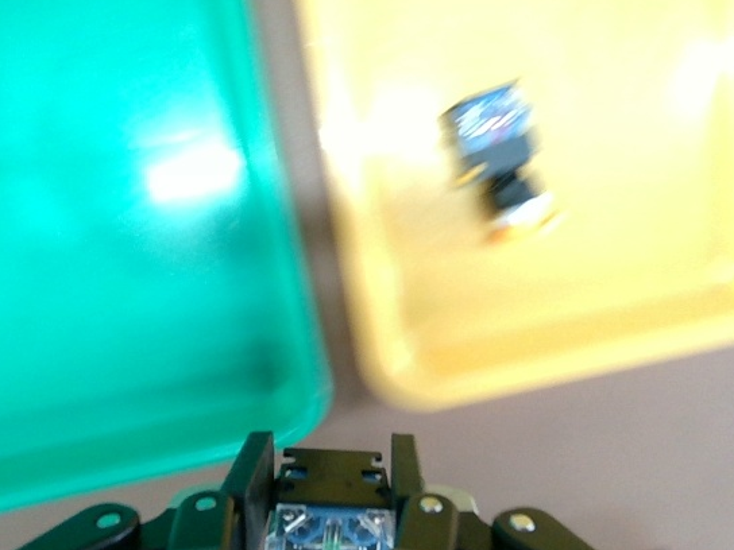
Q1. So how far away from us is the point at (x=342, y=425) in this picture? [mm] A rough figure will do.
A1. 304

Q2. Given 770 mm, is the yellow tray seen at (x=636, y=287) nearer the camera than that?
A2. Yes

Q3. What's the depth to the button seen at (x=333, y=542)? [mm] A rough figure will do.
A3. 136

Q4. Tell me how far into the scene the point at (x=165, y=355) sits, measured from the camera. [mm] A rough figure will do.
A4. 284

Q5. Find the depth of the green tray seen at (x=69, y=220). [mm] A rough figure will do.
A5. 267

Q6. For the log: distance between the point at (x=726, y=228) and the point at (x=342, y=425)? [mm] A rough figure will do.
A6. 263

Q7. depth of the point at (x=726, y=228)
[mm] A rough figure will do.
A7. 317

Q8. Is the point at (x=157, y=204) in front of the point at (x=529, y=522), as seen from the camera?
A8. No

